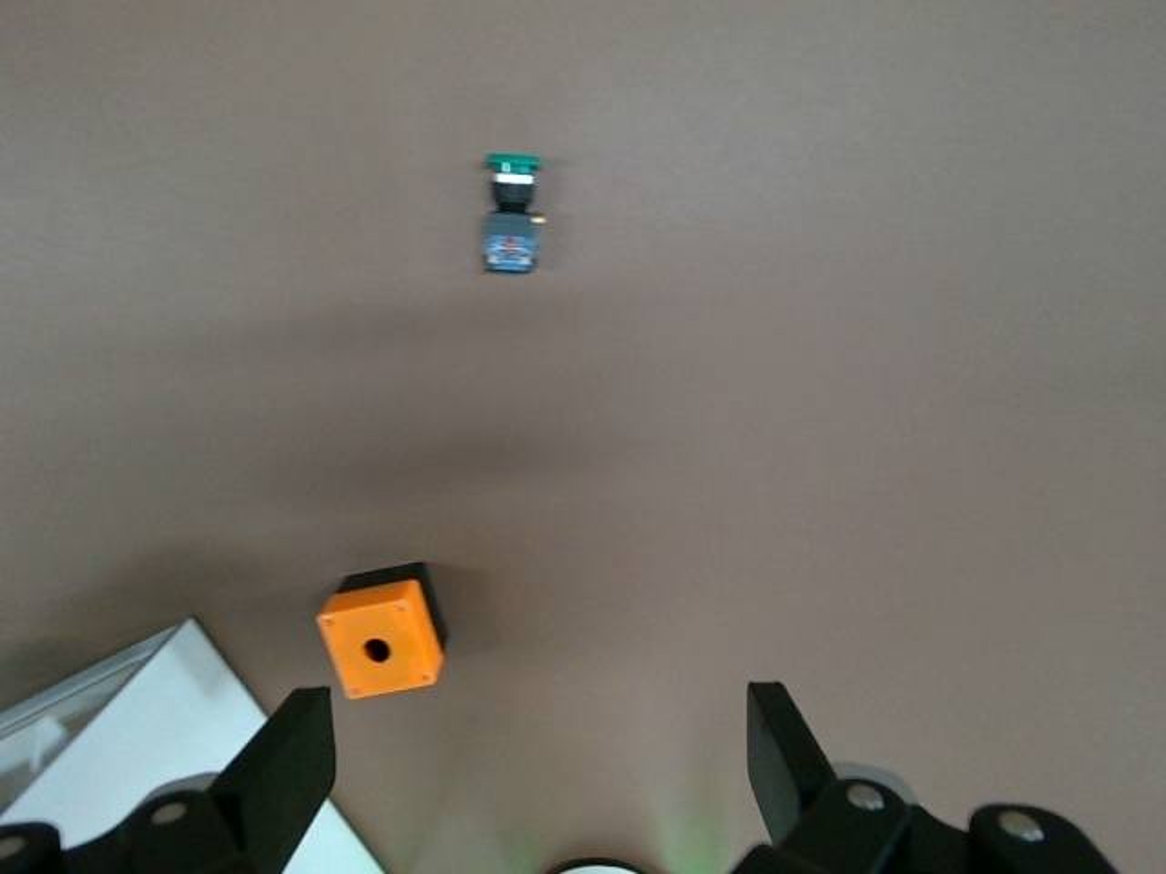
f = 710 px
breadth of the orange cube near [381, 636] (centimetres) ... 8
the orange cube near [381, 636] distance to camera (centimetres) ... 54
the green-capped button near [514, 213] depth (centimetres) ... 48
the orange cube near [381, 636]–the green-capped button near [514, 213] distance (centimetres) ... 33
